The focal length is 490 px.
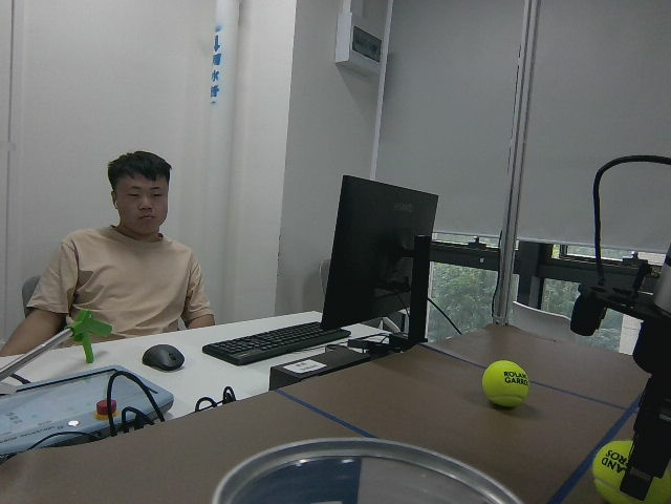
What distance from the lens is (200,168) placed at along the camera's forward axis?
2.596m

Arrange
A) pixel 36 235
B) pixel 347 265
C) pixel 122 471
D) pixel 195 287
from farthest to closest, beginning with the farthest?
1. pixel 36 235
2. pixel 195 287
3. pixel 347 265
4. pixel 122 471

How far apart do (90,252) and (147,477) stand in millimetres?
1275

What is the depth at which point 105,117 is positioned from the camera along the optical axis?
2.318 metres

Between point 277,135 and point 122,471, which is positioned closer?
point 122,471

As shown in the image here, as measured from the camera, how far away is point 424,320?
1.145m

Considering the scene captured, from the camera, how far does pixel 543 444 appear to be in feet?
2.044

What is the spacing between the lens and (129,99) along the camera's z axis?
238.8 cm

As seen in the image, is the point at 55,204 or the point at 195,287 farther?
the point at 55,204

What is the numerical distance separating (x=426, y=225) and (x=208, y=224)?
1.519 m

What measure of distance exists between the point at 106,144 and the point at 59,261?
98.9cm

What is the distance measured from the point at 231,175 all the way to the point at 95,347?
150.2 centimetres

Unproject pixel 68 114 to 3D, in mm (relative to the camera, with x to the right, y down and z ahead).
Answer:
(-1210, -630, 2201)

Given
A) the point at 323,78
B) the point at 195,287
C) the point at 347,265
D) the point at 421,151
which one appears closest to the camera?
the point at 347,265

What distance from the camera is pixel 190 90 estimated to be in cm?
261.5

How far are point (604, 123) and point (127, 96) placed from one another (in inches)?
87.82

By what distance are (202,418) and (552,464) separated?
427 millimetres

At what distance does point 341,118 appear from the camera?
102.31 inches

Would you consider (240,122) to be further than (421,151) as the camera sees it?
No

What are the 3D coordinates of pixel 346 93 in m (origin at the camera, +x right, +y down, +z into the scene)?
(0.059, -0.859, 2.612)

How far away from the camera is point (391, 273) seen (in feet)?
3.830

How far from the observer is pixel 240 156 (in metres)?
2.511

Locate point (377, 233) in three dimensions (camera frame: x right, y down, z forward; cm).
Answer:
(9.4, -4.5, 108.1)
